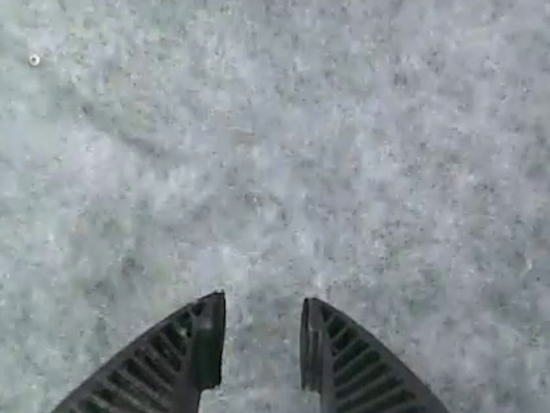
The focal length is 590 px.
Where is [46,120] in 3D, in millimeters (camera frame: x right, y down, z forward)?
(-60, -22, 159)

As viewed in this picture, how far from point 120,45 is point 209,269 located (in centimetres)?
6.6

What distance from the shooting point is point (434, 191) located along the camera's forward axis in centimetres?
15.5

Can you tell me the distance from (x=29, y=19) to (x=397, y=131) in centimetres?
10.4

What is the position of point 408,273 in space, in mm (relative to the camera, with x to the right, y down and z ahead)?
(34, 17, 151)

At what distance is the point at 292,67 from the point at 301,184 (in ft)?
0.106

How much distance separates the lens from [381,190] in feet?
0.509

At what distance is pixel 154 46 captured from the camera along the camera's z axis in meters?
0.163

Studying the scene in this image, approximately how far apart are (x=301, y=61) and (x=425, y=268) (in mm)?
65

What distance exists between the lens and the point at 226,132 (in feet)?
0.519

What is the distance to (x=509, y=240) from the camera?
153 mm

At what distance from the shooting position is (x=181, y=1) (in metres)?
0.165

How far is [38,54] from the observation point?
163 millimetres

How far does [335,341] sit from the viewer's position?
11.3 centimetres

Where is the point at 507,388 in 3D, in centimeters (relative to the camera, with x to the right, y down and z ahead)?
(5.8, 4.5, 14.6)

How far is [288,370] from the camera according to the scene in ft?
0.477

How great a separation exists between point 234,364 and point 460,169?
0.254 ft

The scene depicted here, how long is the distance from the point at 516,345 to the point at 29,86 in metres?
0.143
